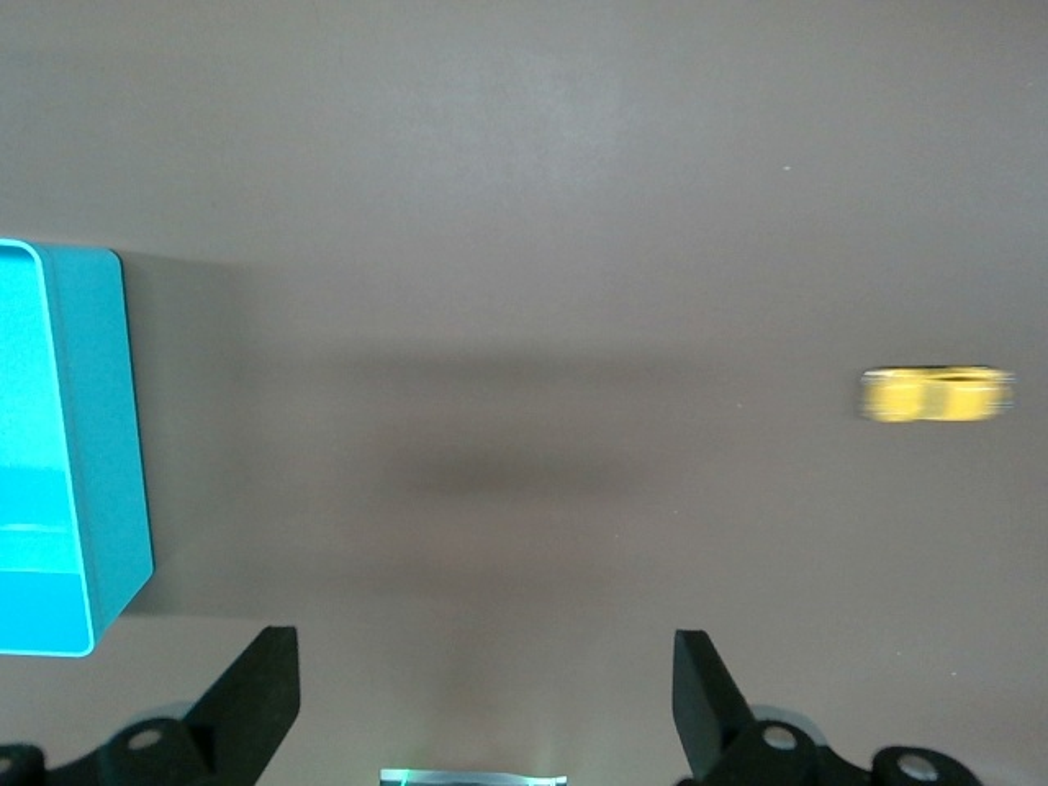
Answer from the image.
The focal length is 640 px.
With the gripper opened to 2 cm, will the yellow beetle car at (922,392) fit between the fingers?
no
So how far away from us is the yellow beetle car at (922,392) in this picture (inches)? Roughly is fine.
Somewhere near 21 in.
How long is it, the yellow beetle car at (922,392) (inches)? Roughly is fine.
About 5 in, I think.
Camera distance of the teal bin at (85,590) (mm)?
That's 491 mm.
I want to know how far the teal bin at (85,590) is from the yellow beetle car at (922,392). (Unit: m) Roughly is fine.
My estimate is 0.69 m.
